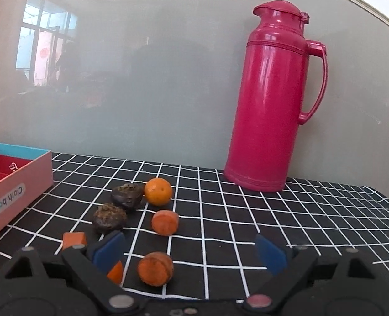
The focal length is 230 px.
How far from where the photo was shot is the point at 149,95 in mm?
486

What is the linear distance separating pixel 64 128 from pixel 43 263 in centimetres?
50.7

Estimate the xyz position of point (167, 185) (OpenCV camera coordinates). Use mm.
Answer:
(-37, 38, 318)

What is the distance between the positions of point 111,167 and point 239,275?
1.050 ft

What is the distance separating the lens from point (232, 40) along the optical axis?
0.46m

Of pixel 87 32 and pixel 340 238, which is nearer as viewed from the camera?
pixel 340 238

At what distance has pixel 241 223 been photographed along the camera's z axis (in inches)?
12.20

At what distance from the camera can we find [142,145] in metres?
0.51

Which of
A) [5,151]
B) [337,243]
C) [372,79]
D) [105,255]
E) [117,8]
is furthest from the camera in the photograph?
[372,79]

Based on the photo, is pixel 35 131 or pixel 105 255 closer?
pixel 105 255

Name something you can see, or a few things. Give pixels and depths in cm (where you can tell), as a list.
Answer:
- cut orange chunk (165,222): 25.1 cm
- counter (291,223): 32.3 cm
- orange block (74,239)

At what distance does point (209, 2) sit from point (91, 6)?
26.8 cm

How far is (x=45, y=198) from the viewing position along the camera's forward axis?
28.5 cm

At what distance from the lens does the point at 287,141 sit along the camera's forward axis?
0.41 metres

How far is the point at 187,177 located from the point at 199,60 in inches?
9.83

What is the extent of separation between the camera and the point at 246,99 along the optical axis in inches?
16.57

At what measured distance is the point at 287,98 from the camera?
1.270 ft

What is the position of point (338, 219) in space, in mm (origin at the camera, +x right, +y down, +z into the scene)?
(259, 104, 350)
